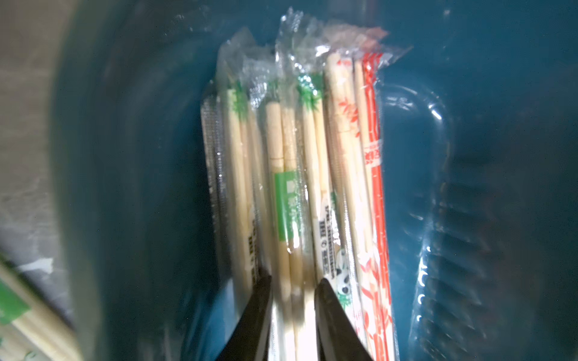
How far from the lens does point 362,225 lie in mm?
93

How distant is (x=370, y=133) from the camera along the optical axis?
0.096 meters

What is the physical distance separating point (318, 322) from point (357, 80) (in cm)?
9.6

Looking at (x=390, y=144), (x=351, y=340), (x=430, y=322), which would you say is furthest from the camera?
(x=430, y=322)

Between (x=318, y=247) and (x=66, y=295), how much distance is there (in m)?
0.116

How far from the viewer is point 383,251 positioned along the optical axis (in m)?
0.098

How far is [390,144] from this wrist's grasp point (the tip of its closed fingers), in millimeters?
89

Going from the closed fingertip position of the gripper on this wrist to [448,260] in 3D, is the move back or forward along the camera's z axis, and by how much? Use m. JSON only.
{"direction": "forward", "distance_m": 0.030}

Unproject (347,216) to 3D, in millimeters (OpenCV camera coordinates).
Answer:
(27, 18, 92)

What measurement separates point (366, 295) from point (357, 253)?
2.0 cm

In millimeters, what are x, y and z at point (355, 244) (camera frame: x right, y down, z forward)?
(31, 30, 93)

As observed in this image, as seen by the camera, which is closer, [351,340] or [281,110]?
[351,340]

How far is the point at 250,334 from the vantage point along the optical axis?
0.063 m

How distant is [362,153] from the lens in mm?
94

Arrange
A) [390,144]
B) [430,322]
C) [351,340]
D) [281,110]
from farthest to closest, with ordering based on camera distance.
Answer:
[430,322] → [390,144] → [281,110] → [351,340]

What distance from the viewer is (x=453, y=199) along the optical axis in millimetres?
119

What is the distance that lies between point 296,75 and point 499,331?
158mm

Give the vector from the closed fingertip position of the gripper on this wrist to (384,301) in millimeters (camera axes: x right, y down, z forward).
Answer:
(47, 8, 4)

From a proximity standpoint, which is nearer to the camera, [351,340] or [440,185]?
[351,340]

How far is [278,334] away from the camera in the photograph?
0.086 meters

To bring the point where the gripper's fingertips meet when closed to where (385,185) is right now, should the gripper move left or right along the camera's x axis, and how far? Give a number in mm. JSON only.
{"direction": "right", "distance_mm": 56}

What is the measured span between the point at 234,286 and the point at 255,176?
1.70 inches

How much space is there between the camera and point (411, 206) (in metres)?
0.126

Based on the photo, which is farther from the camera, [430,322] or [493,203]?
[430,322]

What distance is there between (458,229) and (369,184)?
7.0 centimetres

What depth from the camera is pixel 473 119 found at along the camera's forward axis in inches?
3.93

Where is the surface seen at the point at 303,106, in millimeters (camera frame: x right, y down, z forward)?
(6, -27, 85)
